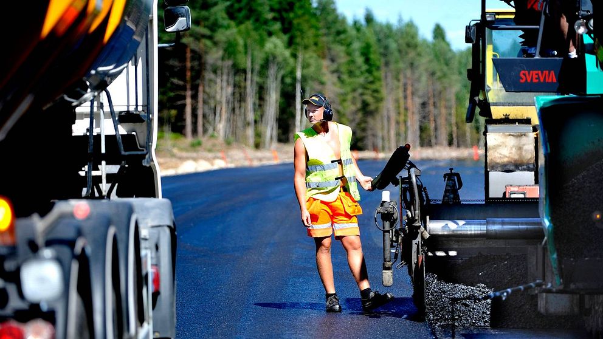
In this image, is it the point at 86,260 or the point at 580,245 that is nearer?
the point at 86,260

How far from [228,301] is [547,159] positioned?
299 inches

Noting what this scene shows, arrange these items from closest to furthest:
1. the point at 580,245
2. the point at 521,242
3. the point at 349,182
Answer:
the point at 580,245 < the point at 521,242 < the point at 349,182

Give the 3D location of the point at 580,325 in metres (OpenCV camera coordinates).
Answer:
(2.03, 1.14, 14.12)

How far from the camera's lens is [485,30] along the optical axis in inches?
639

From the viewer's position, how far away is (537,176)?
1905 centimetres

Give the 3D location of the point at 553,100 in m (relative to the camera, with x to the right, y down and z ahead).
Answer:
(1.42, -0.39, 10.96)

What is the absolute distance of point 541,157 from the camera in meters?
11.3

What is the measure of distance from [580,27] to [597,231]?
1.54 m

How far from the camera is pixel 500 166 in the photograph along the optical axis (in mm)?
18672

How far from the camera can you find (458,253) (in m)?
14.7

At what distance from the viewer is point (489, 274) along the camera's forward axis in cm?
1492

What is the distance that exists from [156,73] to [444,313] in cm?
326

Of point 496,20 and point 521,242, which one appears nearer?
point 521,242

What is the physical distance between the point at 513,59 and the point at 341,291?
6104 millimetres

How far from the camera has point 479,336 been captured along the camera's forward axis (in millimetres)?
13922

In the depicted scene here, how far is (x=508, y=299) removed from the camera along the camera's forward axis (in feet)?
48.4

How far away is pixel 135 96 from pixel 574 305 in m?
3.78

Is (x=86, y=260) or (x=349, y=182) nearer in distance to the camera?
(x=86, y=260)

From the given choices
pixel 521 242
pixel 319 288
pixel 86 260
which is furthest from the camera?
pixel 319 288

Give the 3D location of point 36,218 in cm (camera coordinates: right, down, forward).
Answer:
(-101, 19, 741)

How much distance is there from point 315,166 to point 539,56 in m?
2.68

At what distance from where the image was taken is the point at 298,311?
16.8m
